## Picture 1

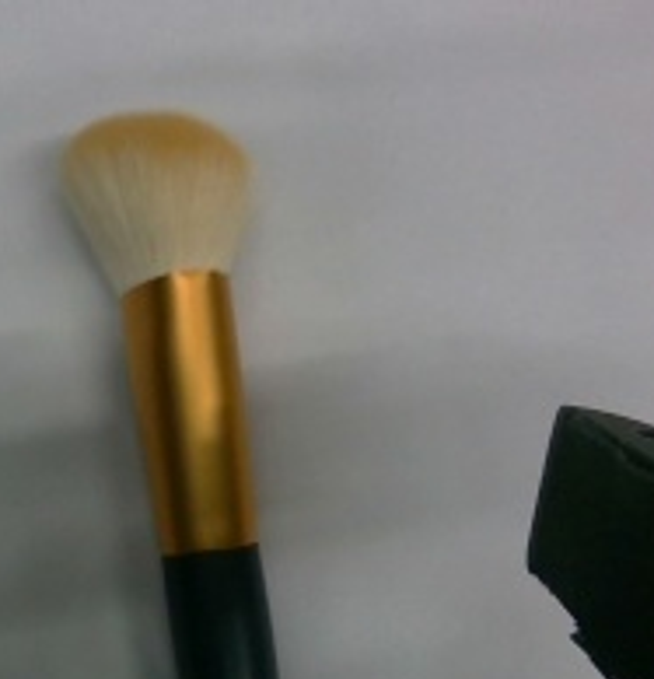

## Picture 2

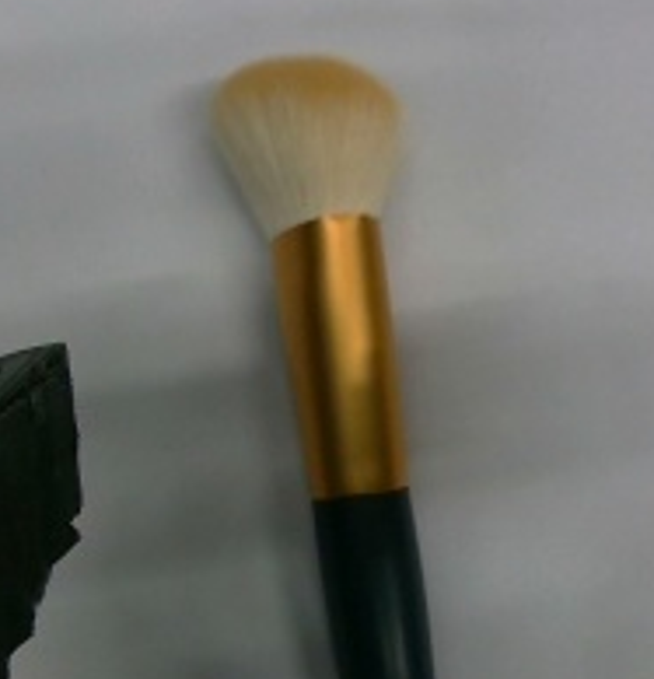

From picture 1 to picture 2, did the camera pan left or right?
left

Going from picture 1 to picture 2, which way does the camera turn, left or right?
left

